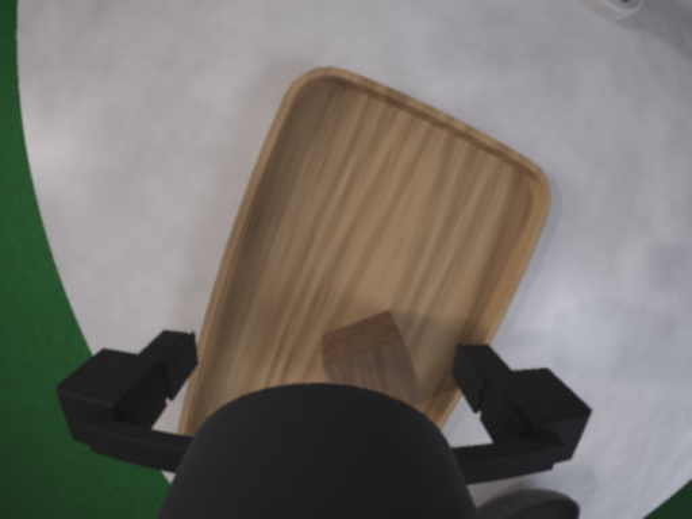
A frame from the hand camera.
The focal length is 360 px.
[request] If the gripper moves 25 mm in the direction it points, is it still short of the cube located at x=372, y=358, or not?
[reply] yes
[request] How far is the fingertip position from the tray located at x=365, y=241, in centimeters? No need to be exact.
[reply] My estimate: 10 cm.
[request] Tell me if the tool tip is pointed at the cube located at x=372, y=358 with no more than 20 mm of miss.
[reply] no
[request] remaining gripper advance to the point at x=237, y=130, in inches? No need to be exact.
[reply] I'd say 4 in.
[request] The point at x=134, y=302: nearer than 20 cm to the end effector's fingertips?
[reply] yes
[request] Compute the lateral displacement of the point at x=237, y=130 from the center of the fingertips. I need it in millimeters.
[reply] Probably 55 mm to the left.
